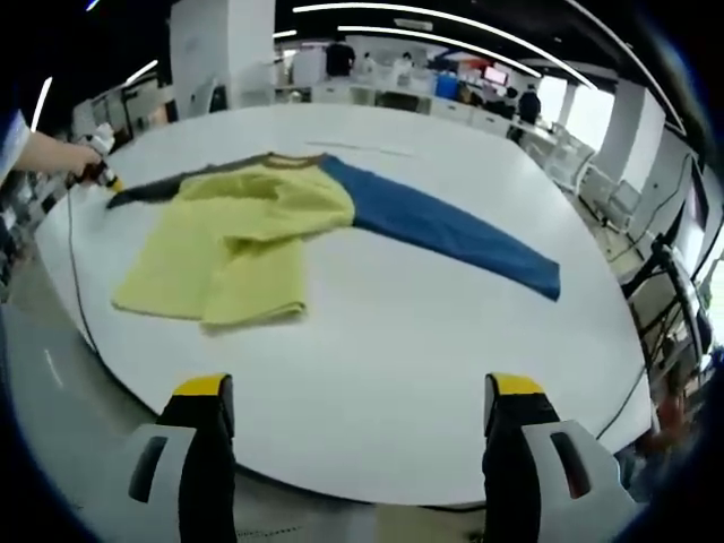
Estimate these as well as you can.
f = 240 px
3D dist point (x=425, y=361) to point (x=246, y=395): 14.8 centimeters
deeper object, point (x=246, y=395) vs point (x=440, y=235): Point (x=440, y=235)
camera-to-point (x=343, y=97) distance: 190.4 centimeters
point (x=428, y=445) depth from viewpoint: 13.7 centimeters
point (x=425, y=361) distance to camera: 18.5 centimeters
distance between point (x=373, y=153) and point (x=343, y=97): 204.3 centimeters
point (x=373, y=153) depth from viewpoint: 47.5 centimeters
